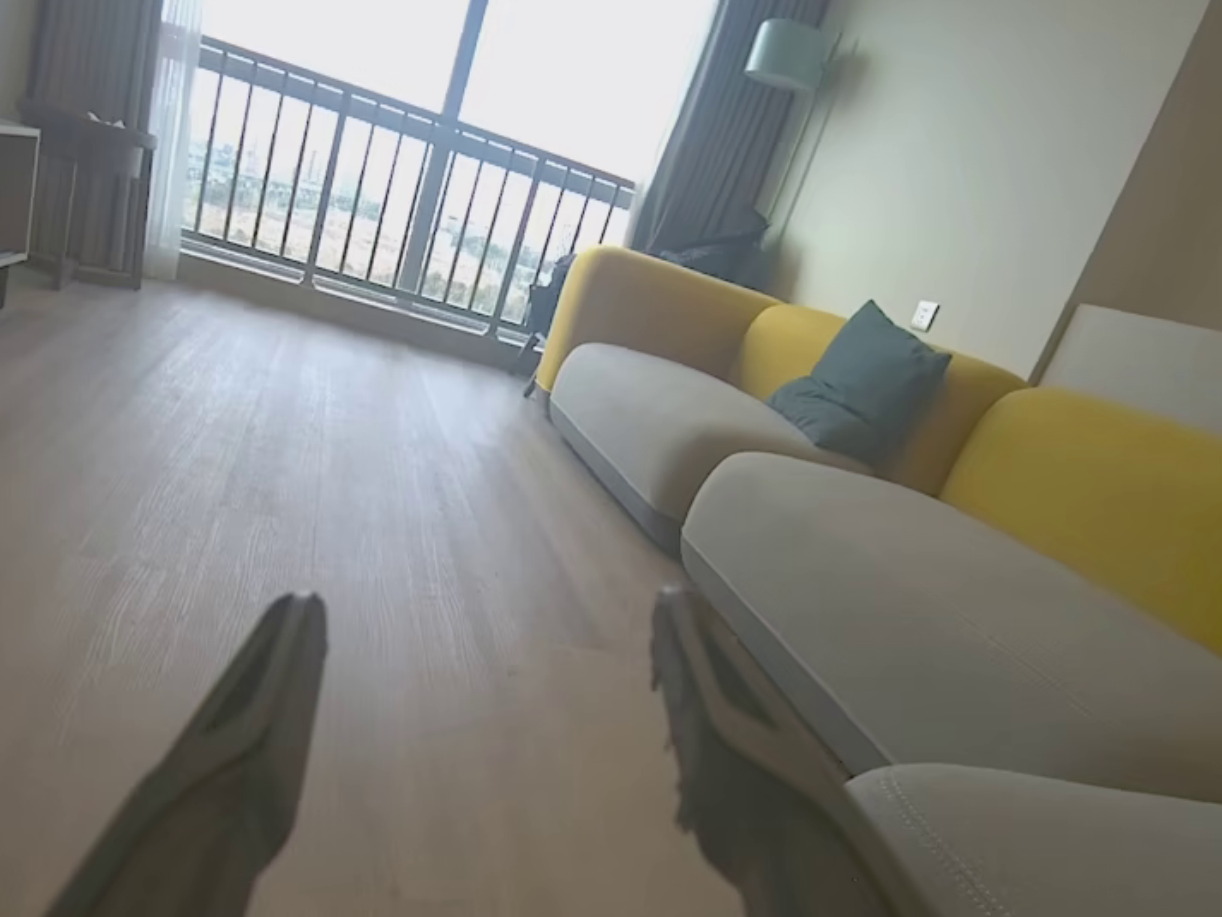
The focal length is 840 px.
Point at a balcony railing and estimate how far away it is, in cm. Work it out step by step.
Location: (384, 199)
Edge pixels: (362, 290), (423, 109)
Span in the image = sqrt((423 - 362)**2 + (290 - 109)**2) = 191 px
Real span ~ 75.6 cm
Distance = focal length * real span / span in the image = 840 * 75.6 / 191 = 332.5 cm
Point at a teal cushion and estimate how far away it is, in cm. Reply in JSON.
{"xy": [856, 405], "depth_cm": 200.1}
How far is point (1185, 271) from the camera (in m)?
2.004
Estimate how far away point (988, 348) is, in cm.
223.3
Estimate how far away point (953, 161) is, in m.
2.490
